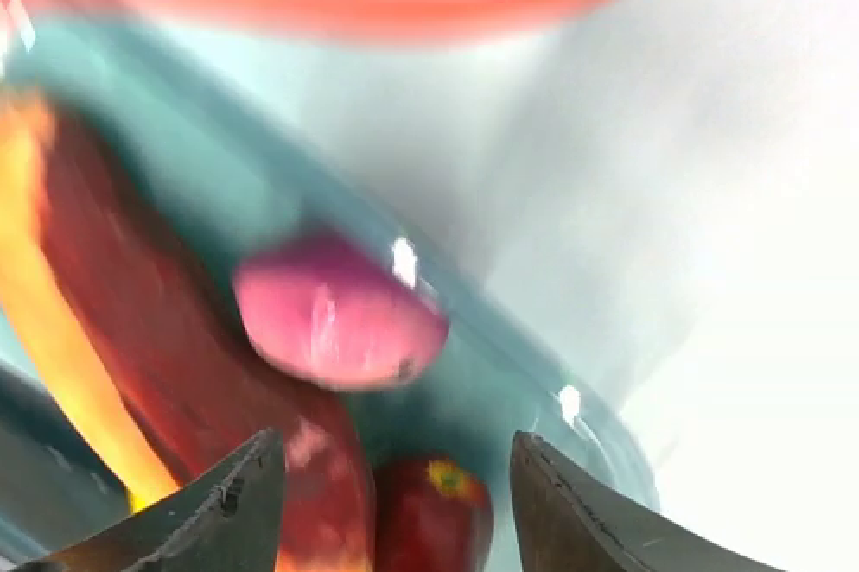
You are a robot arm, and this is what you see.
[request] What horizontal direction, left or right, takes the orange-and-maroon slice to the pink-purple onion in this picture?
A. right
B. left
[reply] A
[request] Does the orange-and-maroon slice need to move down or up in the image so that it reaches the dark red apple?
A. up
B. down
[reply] B
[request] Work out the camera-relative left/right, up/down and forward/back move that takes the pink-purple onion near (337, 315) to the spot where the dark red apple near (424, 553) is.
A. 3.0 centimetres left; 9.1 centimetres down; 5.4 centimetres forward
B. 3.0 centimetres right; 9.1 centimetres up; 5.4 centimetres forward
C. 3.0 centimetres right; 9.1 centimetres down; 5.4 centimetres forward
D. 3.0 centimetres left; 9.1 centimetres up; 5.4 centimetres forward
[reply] C
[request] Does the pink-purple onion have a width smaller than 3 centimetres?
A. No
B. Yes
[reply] A
